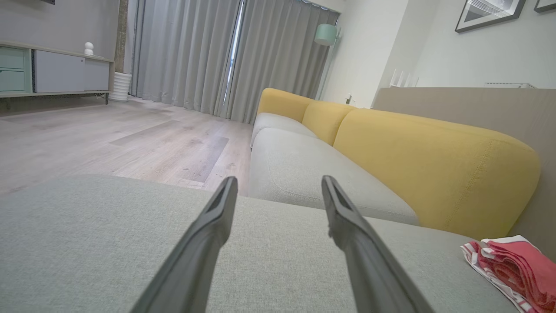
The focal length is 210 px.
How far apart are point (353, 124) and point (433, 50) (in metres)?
0.965

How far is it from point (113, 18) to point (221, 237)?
3.618 meters

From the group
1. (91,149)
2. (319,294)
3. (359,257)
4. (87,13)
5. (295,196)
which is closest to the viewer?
(359,257)

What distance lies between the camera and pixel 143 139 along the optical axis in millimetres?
1648

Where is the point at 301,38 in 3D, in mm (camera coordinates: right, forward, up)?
(373, 3347, 2019)

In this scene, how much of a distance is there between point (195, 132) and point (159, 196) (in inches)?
79.99

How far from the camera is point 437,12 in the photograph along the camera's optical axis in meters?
1.654

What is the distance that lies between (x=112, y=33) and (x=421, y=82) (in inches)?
135.40

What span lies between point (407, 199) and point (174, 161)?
4.452 ft

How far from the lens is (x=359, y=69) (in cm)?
223.1

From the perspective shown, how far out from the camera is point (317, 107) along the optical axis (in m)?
2.314

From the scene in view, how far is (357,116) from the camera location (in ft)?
4.835

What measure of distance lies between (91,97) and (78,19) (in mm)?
839

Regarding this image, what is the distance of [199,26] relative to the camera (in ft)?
10.299

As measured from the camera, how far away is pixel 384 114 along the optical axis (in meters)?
1.239

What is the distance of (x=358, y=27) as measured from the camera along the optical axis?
249.8 centimetres

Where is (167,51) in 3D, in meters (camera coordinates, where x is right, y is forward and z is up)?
(-1.679, 3.197, 1.744)

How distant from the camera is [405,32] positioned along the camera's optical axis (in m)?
1.695

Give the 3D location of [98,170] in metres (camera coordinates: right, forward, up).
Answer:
(-0.927, 1.074, -0.025)

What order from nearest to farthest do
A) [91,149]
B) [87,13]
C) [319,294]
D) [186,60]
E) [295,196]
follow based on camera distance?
[319,294], [295,196], [91,149], [87,13], [186,60]

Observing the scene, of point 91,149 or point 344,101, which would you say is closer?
point 91,149

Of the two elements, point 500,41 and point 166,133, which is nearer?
point 500,41

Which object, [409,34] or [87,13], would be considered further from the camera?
[87,13]
